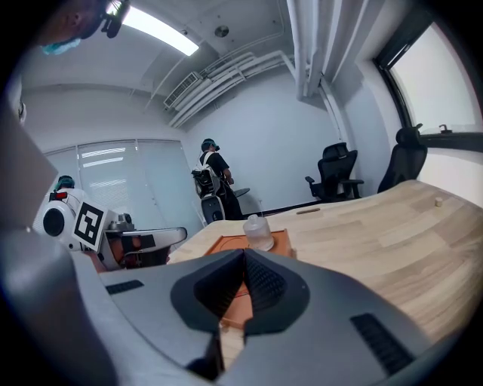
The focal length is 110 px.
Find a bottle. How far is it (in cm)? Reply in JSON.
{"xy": [257, 229], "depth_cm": 27.0}
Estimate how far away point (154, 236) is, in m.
0.142
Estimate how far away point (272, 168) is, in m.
2.082
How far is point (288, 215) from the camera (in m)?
0.560
